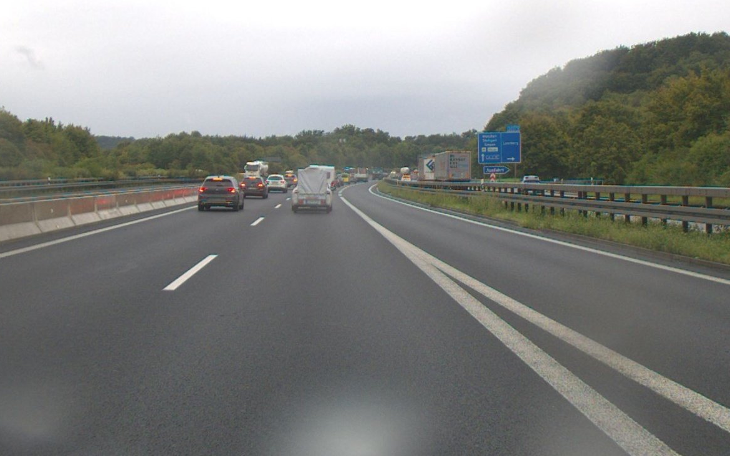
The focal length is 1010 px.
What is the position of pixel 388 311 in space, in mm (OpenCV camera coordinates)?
(275, 911, 11702)

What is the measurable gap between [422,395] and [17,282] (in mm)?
8800

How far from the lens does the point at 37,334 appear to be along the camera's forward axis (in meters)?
9.62

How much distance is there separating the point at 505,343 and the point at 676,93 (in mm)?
71944

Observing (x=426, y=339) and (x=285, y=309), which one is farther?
(x=285, y=309)

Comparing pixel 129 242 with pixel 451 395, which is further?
pixel 129 242

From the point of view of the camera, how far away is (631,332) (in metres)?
10.3

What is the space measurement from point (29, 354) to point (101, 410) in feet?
7.27

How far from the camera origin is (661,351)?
9212 mm

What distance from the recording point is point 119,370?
8.00m

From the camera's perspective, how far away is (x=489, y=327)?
1037 cm

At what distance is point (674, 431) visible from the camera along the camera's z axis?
20.6ft

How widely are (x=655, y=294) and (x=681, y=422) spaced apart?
7.48 m

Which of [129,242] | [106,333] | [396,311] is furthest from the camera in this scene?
[129,242]

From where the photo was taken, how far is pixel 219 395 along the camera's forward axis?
708 cm

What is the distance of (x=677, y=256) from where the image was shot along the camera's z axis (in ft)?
67.9

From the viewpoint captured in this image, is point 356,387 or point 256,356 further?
point 256,356

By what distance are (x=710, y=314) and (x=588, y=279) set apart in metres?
3.69

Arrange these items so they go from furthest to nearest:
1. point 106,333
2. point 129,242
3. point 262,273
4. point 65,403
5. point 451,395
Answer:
point 129,242
point 262,273
point 106,333
point 451,395
point 65,403

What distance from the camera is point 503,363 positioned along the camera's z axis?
28.0 feet

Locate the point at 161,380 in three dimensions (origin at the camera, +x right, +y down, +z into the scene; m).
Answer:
(-1.52, 1.09, 7.57)

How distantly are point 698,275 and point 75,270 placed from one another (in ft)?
33.3

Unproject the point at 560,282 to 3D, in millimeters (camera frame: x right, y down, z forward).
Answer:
(2956, 784, 15423)
